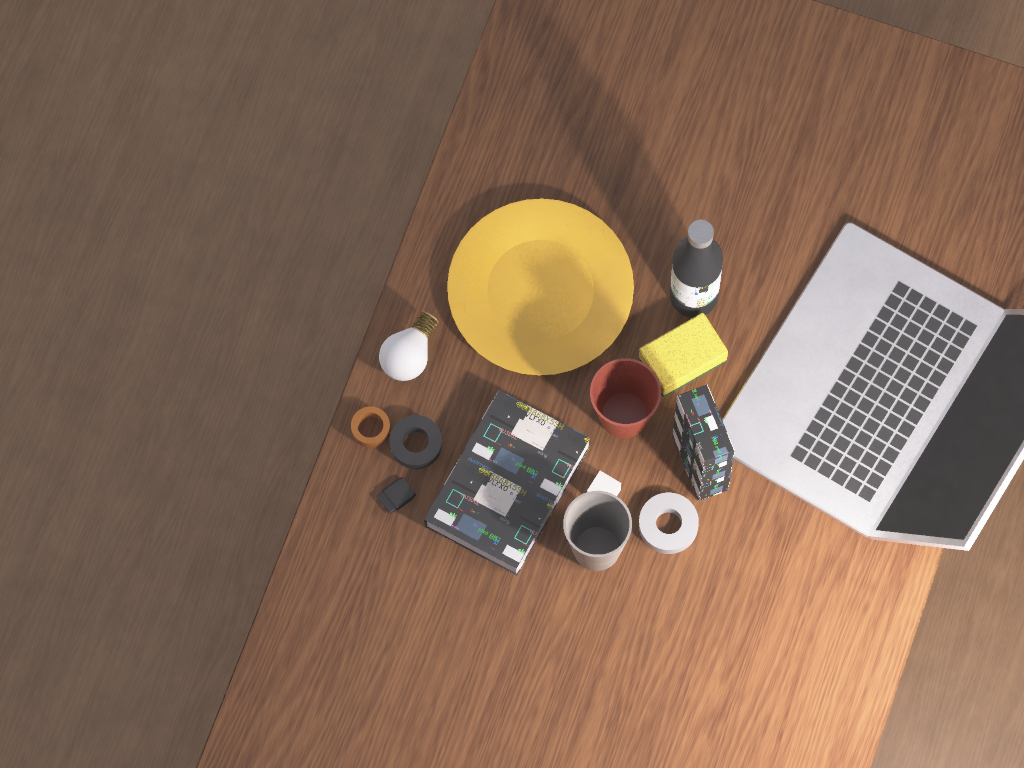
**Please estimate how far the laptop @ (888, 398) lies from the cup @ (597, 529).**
39cm

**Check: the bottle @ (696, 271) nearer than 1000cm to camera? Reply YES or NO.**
YES

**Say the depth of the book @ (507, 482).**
417cm

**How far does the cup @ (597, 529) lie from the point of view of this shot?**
418cm

